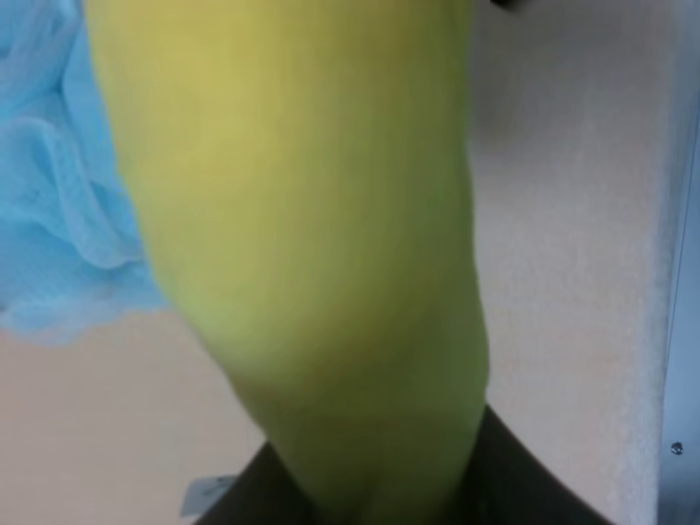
**Question:** From where this photo was taken, how far away is point [535, 153] (millimeters)?
**Answer:** 329 millimeters

**Question:** Could you estimate how far point [149, 481] is from the camera (millimeters)?
**Answer:** 336 millimeters

**Question:** Compute the depth of point [531, 331] in camera coordinates. Measure in millimeters.
**Answer:** 336 millimeters

